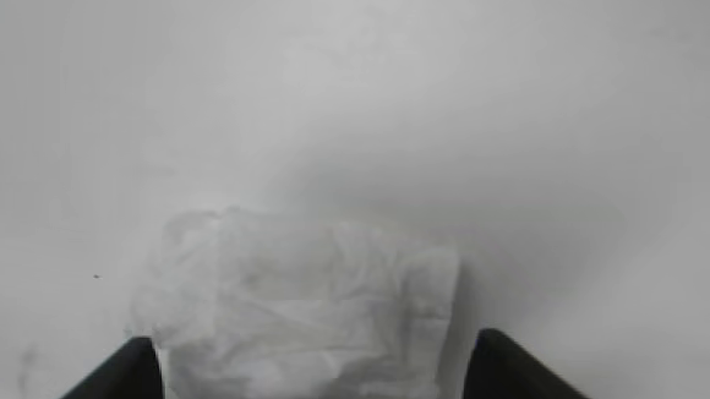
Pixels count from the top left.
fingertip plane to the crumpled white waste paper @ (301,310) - 1.5 centimetres
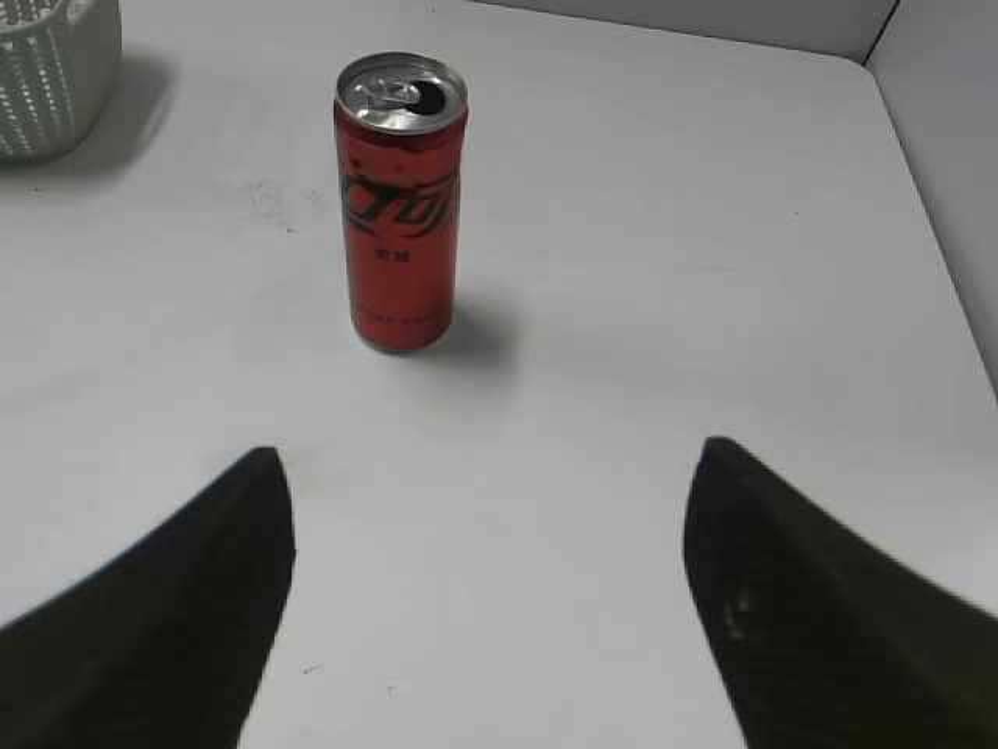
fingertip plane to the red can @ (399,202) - 21.3 centimetres
